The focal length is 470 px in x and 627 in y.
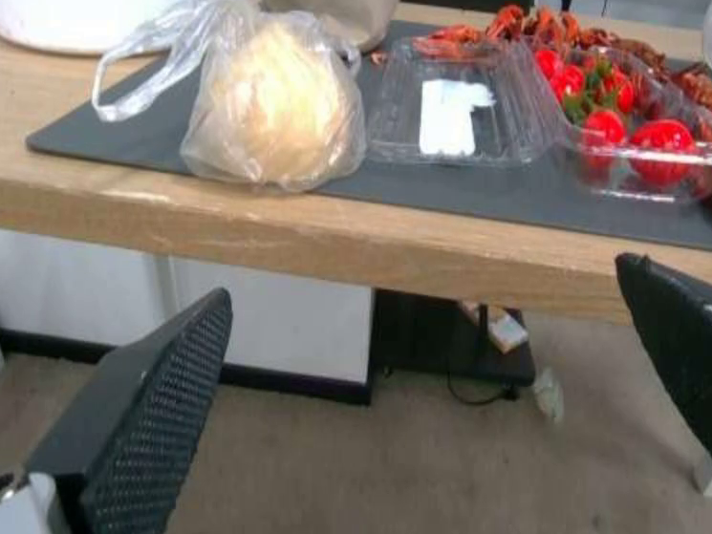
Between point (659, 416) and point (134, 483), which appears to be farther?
point (659, 416)

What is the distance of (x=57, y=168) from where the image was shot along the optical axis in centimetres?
24.3

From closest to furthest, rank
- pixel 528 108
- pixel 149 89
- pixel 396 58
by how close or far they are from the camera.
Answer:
pixel 149 89, pixel 528 108, pixel 396 58

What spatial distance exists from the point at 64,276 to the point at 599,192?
113.4 cm

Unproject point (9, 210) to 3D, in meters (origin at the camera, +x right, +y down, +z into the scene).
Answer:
(-0.174, -0.021, 0.241)

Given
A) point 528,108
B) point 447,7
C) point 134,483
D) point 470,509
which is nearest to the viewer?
point 134,483

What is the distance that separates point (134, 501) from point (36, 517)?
1.6 cm

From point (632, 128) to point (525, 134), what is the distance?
0.086 m

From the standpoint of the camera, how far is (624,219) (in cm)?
23.1

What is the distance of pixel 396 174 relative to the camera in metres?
0.253

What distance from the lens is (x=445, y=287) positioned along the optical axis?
21.8 centimetres

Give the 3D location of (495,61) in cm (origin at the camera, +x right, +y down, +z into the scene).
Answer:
(11.7, -12.9, 37.8)

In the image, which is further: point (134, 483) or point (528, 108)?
point (528, 108)

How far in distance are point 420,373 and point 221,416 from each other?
50.0 centimetres

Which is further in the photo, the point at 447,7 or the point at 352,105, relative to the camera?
the point at 447,7

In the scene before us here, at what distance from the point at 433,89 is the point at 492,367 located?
0.936 metres

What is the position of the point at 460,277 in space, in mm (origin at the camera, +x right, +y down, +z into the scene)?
(49, 4, 215)

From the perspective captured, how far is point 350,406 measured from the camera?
1.143 m

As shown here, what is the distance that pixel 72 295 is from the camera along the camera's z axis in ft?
3.560

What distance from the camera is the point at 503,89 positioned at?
1.076ft

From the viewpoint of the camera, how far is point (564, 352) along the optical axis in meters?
1.314

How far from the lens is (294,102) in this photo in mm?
220

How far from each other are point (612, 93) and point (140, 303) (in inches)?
40.23
